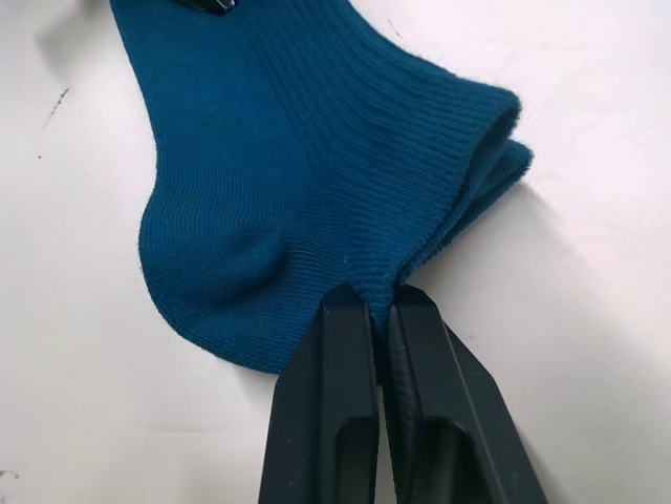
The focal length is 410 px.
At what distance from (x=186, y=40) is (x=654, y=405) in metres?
0.19

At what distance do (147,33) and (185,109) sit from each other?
5.4 centimetres

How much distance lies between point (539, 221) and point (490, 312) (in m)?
0.03

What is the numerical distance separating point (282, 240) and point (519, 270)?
65 millimetres

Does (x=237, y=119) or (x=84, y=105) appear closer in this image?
(x=237, y=119)

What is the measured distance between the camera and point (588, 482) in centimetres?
9.0

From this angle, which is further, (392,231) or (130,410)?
(130,410)

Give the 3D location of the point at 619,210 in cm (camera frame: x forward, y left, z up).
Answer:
(11.5, -8.2, 1.1)

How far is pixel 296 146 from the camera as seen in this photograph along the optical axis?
0.12m

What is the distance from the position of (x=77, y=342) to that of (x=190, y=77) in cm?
10.0

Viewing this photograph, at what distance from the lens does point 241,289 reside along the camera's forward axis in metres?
0.10

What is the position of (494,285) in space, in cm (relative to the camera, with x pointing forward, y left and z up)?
(11.0, -4.4, -0.9)

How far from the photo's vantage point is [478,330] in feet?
0.35

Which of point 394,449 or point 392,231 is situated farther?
point 392,231

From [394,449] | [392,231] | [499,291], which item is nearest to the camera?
[394,449]

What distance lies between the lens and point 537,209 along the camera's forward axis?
11.7cm

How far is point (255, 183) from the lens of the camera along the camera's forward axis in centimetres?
11.7

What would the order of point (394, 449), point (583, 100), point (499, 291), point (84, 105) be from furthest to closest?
point (84, 105), point (583, 100), point (499, 291), point (394, 449)

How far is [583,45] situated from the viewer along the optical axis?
141 millimetres

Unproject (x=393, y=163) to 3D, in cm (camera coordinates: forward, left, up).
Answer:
(9.5, -1.4, 2.0)

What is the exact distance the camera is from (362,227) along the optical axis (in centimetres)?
9.6

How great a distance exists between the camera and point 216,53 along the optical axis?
0.15 m

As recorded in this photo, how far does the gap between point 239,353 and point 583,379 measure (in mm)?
84
